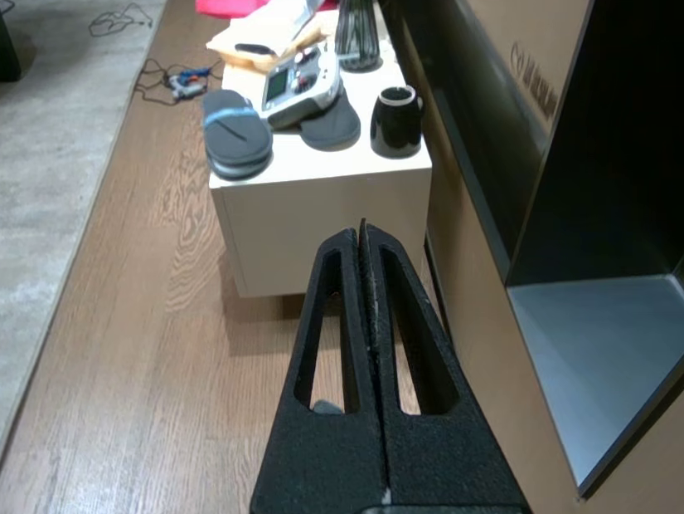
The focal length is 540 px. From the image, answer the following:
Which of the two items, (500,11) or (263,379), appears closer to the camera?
(500,11)

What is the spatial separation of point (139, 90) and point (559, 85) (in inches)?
66.51

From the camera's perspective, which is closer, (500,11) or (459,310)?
(500,11)

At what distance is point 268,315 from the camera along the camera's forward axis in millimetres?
1195

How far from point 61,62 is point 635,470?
2319 mm

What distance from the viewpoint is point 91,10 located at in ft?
7.812

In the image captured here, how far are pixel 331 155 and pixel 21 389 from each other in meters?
0.809

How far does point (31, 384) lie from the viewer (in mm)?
1083

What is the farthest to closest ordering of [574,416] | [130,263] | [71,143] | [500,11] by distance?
[71,143] → [130,263] → [500,11] → [574,416]

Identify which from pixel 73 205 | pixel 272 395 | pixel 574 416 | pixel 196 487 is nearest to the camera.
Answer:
pixel 574 416

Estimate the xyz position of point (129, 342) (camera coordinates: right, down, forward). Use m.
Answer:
(-0.478, 0.188, 1.153)

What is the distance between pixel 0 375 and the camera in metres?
1.091

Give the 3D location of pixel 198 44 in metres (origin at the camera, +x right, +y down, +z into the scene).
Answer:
(-0.591, -0.860, 2.121)

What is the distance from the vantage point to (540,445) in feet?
2.181

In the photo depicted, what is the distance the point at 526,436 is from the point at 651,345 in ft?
0.634

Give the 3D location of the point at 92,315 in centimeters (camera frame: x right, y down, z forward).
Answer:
(-58.9, 13.4, 120.5)

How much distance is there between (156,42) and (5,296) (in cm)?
132.4

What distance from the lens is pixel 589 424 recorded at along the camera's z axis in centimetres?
60.9

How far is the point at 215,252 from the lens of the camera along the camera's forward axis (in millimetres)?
1341

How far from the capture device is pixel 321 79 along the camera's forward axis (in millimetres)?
950

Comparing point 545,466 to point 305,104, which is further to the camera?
point 305,104

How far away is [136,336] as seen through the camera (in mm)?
1163

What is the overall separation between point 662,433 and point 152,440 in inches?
34.01
